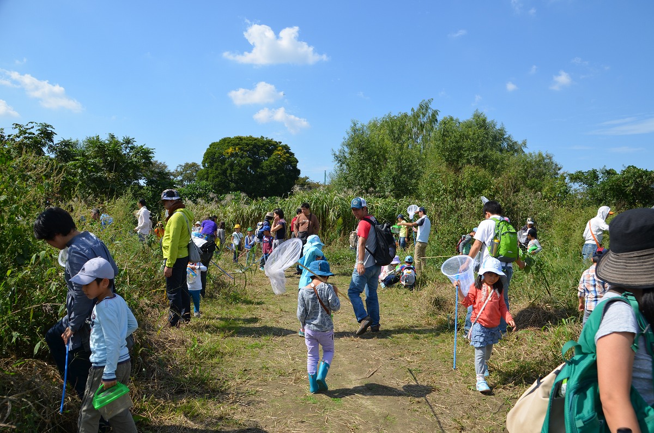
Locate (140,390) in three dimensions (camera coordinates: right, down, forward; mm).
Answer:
(-1661, 1554, 3561)

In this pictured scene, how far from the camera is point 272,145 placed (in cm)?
4356

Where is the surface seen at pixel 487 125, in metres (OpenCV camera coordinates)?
(13.00, -7.39, 32.31)

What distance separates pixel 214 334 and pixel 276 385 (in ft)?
5.65

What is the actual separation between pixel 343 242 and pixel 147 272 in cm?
931

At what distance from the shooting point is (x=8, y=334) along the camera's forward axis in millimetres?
3320

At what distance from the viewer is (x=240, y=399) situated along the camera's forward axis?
3.86 meters

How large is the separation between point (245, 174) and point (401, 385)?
123ft

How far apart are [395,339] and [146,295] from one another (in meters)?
3.44

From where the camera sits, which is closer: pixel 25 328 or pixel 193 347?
pixel 25 328

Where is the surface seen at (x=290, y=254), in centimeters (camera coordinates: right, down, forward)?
(-52, 55, 569)

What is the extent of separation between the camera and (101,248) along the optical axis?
3.01 meters

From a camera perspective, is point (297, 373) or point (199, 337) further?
point (199, 337)

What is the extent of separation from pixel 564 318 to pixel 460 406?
8.17 ft

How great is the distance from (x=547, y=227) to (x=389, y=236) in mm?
12102

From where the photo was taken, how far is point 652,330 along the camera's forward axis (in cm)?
139

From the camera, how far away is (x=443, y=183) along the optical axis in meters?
16.0

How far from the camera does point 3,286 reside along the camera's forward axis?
10.7 ft

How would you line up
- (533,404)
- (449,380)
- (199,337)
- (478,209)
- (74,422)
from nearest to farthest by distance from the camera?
1. (533,404)
2. (74,422)
3. (449,380)
4. (199,337)
5. (478,209)

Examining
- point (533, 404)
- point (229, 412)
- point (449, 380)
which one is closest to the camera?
point (533, 404)

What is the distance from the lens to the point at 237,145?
4156 cm

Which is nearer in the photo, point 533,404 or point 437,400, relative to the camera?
point 533,404

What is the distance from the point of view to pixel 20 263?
11.4 feet
